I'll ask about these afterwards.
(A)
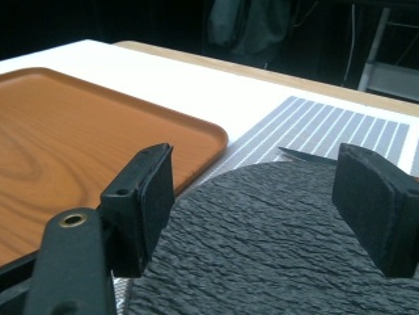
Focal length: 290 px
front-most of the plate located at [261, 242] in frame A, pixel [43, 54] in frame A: the plate located at [261, 242] in frame A
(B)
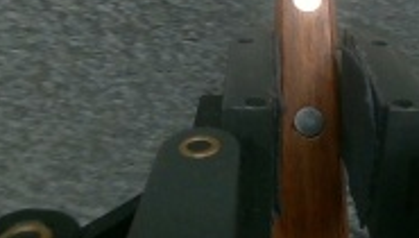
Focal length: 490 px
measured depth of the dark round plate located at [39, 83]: 17.0cm
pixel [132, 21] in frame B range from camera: 17.6cm
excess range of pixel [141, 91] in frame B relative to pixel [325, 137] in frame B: 7.7cm
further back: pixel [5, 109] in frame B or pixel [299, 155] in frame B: pixel [5, 109] in frame B
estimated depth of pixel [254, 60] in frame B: 9.2cm
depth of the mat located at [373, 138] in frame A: 29.4cm
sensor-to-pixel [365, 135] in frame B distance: 8.2cm
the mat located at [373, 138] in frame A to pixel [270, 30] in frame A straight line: 91.1cm
